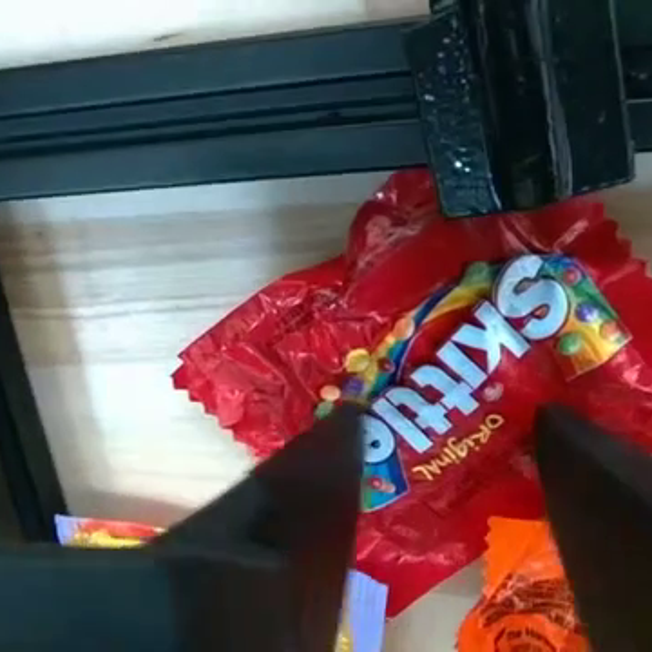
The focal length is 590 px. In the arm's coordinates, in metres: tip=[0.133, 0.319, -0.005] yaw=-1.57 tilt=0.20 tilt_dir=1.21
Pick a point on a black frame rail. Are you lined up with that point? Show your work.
Black frame rail: pixel (185, 100)
Where the gripper would land: (458, 433)
Offset right in the picture ≈ -0.041 m
Offset up in the picture ≈ 0.058 m
Picture right, in the arm's axes = (cos(yaw), sin(yaw)) = (cos(-1.57), sin(-1.57)) = (0.001, -1.000)
Picture up, in the arm's axes = (-sin(yaw), cos(yaw)) = (1.000, 0.001)
Move = offset right · picture right + offset up · picture up = -0.041 · (0.001, -1.000) + 0.058 · (1.000, 0.001) = (0.058, 0.041) m
Goal = tip + move = (0.133, 0.319) + (0.058, 0.041) = (0.191, 0.360) m
Length of the move = √(0.058² + 0.041²) = 0.071 m
Lined up (within 0.02 m)? 0.071 ≥ 0.02, so no
